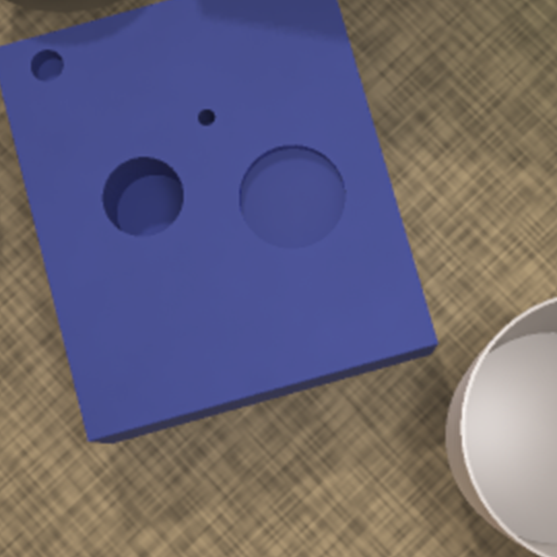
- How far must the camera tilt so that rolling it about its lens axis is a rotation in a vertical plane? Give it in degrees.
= 78
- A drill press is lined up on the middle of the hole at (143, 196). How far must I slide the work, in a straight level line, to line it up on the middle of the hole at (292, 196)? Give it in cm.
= 7
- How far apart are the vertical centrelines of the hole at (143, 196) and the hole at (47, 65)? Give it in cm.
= 8
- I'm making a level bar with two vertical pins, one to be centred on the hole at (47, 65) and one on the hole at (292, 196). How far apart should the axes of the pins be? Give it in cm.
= 13
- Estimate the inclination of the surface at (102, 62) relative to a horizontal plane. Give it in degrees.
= 0
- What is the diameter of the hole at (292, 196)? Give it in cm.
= 5
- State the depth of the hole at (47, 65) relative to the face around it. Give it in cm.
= 1
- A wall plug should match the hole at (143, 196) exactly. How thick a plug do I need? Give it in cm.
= 4
